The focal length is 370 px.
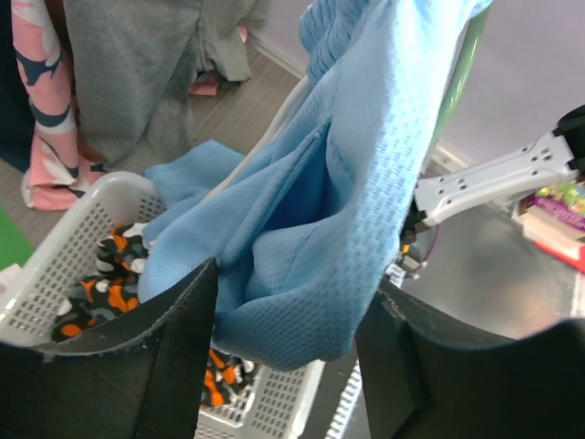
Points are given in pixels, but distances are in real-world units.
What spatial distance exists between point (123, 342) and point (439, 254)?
2.369 feet

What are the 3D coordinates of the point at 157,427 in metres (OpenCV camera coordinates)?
(-0.028, 0.043, 0.077)

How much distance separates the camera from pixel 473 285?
71.3 cm

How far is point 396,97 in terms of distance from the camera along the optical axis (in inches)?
3.48

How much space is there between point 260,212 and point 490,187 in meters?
0.452

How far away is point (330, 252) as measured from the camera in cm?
9.6

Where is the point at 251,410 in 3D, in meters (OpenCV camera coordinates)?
(-0.056, 0.257, 0.499)

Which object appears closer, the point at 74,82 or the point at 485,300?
the point at 74,82

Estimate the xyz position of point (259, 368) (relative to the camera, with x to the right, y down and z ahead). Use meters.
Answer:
(-0.046, 0.210, 0.525)

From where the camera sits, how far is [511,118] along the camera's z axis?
28.09 inches

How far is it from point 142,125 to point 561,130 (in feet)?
1.810

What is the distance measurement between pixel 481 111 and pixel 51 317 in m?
0.800

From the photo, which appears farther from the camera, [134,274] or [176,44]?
[176,44]

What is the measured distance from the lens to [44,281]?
42.0cm

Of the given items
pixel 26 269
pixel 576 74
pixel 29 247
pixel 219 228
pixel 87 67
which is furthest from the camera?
pixel 576 74

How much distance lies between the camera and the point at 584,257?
82.4cm

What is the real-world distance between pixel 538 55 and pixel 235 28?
0.523 metres

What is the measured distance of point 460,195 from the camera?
20.11 inches

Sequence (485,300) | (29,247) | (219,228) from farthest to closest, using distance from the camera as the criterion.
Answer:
(485,300), (29,247), (219,228)

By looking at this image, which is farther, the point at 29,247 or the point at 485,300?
the point at 485,300

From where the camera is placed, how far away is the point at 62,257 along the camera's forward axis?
1.427 ft

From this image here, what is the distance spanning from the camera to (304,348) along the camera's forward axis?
0.334ft

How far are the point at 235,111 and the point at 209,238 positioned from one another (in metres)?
0.586
